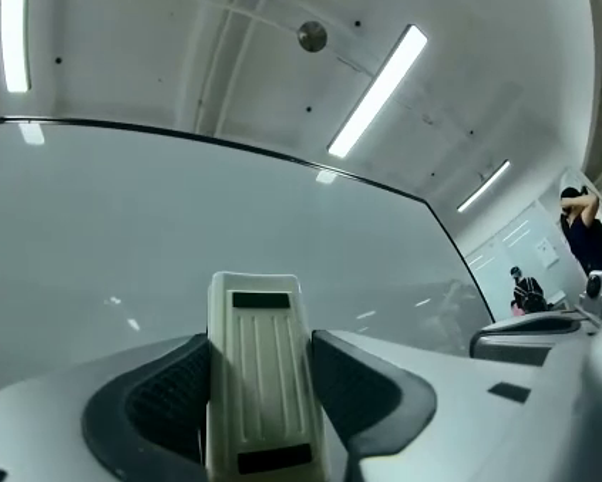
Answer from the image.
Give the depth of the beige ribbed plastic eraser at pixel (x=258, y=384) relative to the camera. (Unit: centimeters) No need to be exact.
Depth: 10 centimeters.
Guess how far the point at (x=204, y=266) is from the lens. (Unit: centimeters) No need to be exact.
I'd estimate 22 centimeters.
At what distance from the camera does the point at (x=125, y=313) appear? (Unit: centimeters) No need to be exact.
Around 15 centimeters.
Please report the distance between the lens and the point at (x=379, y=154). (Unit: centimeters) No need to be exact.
Depth: 331 centimeters.
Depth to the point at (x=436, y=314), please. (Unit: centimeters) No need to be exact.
Around 39 centimeters.
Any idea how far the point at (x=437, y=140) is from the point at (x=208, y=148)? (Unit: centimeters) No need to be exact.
It comes to 431 centimeters.
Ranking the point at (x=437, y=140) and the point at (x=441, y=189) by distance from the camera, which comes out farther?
The point at (x=441, y=189) is further.
